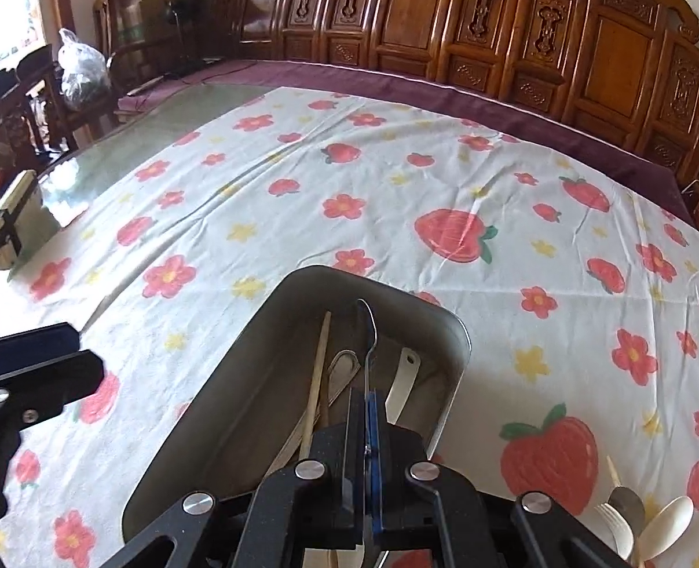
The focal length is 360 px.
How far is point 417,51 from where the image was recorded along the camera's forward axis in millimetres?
1036

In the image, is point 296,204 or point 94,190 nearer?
point 296,204

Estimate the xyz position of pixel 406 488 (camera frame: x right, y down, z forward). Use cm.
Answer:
(1.3, 4.8, 7.3)

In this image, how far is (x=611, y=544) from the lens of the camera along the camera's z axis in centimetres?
13.8

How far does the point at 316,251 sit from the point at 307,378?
0.126m

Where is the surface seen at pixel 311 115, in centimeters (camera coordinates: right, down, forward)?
(-6.5, -27.8, 53.9)

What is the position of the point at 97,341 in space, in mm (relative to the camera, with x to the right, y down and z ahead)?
(-223, 45, 254)

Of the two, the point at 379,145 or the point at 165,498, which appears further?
the point at 379,145

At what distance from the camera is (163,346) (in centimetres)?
25.3

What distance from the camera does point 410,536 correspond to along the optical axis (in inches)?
2.42

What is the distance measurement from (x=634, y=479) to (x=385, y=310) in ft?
0.754

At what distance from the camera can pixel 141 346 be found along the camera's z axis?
0.252 m

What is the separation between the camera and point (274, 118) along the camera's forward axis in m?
0.535

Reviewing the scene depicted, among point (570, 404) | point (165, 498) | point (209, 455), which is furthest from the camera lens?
point (570, 404)

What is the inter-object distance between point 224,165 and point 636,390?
0.517 meters

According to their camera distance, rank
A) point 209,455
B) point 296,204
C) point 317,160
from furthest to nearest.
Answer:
point 317,160 → point 296,204 → point 209,455

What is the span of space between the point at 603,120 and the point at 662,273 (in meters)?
0.834

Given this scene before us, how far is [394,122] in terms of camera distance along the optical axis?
0.515 metres

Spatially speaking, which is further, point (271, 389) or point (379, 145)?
point (379, 145)

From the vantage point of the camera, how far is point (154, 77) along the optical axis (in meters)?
1.247

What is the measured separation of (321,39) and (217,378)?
1.425 m

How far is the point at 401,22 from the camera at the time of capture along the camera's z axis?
3.296 ft

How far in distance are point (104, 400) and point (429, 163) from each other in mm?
430
